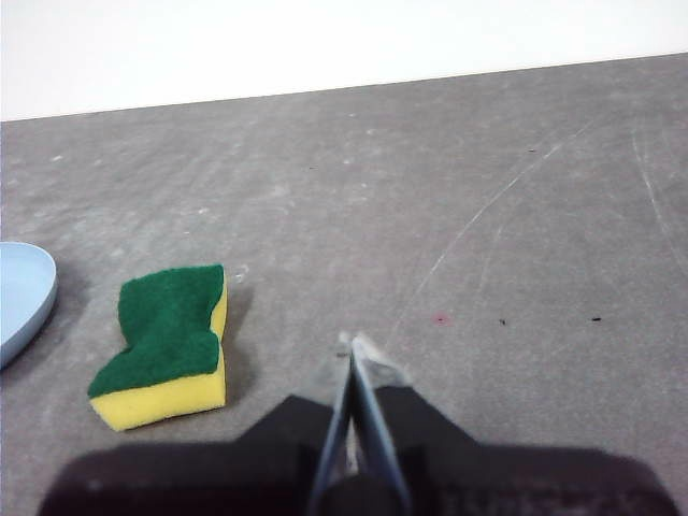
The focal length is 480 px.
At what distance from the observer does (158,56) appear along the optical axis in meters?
0.75

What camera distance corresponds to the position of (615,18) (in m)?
0.66

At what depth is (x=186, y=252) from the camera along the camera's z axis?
0.41 m

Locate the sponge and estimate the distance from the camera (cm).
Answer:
(167, 346), 26.4 cm

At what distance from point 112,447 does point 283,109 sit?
1.783ft

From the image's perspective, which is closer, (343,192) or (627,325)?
(627,325)

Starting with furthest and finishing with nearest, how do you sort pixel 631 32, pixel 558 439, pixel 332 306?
pixel 631 32, pixel 332 306, pixel 558 439

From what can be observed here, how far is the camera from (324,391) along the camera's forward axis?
0.10m

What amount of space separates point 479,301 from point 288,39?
56.6cm

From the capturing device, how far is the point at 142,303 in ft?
0.98

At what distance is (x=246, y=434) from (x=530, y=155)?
1.482ft

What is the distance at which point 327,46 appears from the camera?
719 mm

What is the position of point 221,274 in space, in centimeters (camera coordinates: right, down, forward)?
(-8.6, 1.2, 32.0)

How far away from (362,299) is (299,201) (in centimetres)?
16.4

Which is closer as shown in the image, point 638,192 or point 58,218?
point 638,192

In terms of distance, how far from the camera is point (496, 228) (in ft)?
1.24

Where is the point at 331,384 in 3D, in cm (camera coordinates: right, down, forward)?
(-0.4, 2.6, 10.0)

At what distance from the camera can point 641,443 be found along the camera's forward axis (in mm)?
222
